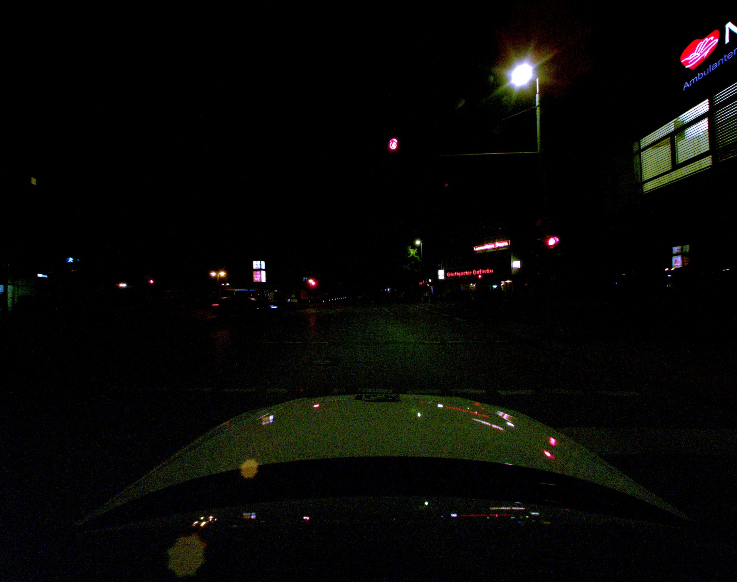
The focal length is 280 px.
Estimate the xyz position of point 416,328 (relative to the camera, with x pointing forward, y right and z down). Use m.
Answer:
(11.60, 1.80, 1.61)

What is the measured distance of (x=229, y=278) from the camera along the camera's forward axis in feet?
98.3

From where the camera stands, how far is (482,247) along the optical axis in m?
35.6

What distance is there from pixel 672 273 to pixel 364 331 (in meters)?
15.4

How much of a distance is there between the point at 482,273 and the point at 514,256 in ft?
19.2

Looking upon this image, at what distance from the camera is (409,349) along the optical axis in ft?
23.5

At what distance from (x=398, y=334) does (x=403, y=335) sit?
15.3 inches

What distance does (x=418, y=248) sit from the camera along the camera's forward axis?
40149mm

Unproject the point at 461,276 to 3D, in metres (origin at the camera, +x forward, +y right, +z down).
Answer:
(38.14, 12.19, -1.72)

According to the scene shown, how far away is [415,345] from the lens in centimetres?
767

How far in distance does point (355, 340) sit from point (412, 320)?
6626 millimetres

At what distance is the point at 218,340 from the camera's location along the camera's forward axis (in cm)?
919

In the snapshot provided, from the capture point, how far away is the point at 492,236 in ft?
114

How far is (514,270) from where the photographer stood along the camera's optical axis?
108 ft

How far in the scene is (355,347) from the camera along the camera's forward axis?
301 inches

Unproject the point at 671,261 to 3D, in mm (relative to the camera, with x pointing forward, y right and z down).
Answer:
(13493, 14585, -1343)

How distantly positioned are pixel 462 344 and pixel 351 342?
324 centimetres
